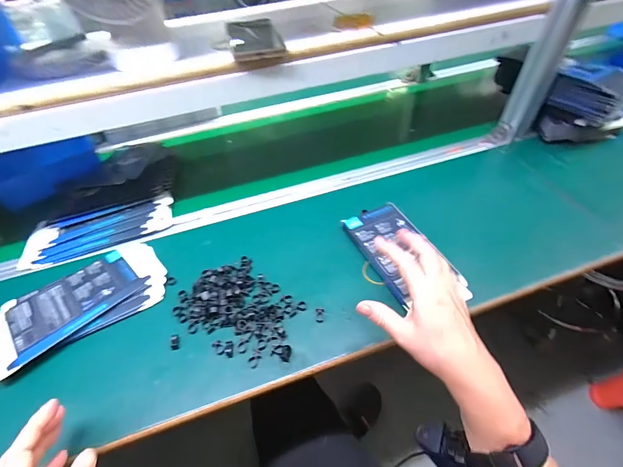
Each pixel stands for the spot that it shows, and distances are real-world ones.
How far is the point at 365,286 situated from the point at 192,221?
0.321m

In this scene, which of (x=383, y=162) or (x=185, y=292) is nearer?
(x=185, y=292)

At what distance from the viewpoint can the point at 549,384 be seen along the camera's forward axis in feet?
3.391

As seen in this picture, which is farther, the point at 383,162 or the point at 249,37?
the point at 383,162

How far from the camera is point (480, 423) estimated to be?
0.910ft

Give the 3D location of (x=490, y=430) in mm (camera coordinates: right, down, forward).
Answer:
(157, 174, 274)

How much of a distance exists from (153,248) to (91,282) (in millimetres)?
96

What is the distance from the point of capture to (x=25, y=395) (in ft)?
1.174

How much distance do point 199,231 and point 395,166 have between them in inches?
15.35

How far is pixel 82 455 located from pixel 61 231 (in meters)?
0.389

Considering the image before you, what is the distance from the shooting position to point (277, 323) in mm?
401

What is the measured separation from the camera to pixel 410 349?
305 mm

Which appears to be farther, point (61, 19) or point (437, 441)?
point (61, 19)

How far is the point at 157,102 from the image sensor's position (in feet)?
1.398

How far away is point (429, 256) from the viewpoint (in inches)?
13.41

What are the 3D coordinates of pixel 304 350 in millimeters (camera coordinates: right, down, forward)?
(-9, 144, 378)

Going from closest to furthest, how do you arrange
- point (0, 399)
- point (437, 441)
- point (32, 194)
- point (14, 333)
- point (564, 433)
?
point (437, 441) < point (0, 399) < point (14, 333) < point (32, 194) < point (564, 433)

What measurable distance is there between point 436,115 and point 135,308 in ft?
3.329

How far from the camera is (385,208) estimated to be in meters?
0.521

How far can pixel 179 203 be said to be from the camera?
0.564 metres

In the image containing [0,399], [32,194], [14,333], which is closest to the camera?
[0,399]

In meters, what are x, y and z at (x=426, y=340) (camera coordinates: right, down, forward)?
(0.109, 0.101, 0.293)

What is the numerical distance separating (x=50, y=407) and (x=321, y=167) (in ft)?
1.727
